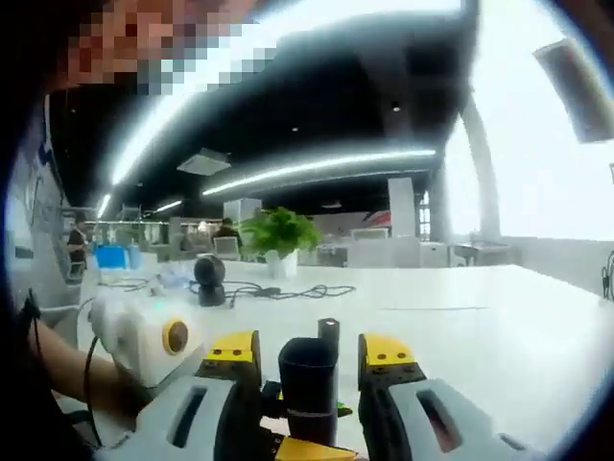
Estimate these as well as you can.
[request] Calculate the distance from pixel 349,69 to pixel 192,319.
[A] 0.717 m
[B] 1.375 m
[C] 2.639 m
[D] 0.373 m
[reply] C
[request] Calculate the distance from pixel 427,325 to pixel 210,342.
[A] 0.432 m
[B] 0.733 m
[reply] A
[request] Calculate the distance from pixel 451,226 to pixel 349,94.
[A] 6.484 m
[B] 13.758 m
[C] 3.056 m
[reply] C
[request] Please determine whether pixel 349,69 is closer to the camera than pixel 349,94.
[A] Yes
[B] No
[reply] A
